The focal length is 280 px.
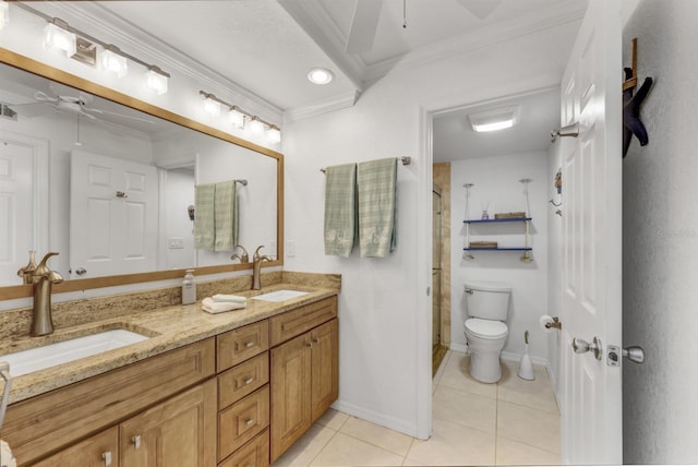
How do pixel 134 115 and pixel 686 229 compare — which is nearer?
pixel 686 229

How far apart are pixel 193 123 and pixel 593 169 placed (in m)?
1.69

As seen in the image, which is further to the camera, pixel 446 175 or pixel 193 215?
pixel 446 175

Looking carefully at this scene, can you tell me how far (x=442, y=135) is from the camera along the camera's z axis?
2291 millimetres

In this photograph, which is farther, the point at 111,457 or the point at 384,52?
the point at 384,52

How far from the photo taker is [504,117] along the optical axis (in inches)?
75.2

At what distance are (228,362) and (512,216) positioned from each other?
2.64 m

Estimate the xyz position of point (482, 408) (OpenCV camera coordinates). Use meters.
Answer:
(0.88, 1.15, 1.82)

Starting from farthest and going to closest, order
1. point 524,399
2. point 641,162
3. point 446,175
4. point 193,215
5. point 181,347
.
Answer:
point 446,175 > point 524,399 > point 193,215 > point 181,347 > point 641,162

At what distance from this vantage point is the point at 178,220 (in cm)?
142

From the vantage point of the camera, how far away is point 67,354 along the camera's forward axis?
37.3 inches

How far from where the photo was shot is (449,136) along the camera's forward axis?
2312 millimetres

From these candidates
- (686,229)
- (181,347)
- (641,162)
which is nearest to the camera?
(686,229)

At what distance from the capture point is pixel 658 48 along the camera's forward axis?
27.5 inches

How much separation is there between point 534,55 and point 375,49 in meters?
0.80

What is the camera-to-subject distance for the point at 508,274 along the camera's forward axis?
8.88 ft

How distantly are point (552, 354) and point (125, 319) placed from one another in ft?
9.45

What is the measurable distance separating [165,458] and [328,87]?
73.5 inches

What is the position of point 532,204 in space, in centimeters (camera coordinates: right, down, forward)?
(174, -27, 262)

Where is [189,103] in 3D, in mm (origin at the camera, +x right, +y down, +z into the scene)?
(-841, -686, 1453)

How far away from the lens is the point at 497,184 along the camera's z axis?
2.76 metres

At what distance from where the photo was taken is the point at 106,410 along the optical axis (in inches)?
30.4

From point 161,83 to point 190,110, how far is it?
208 mm
